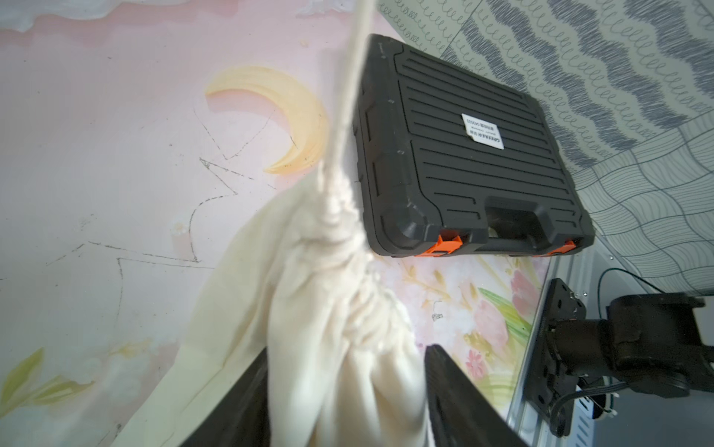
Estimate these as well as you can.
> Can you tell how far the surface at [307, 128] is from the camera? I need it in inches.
Around 13.0 inches.
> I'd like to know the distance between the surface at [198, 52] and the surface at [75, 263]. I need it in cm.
roughly 24.7 centimetres
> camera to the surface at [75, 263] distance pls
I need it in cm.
Around 19.5 centimetres.
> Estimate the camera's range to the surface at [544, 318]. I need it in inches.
The depth is 14.7 inches.
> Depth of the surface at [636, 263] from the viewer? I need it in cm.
Around 53.4 centimetres.
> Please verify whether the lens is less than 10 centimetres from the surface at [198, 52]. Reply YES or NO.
NO
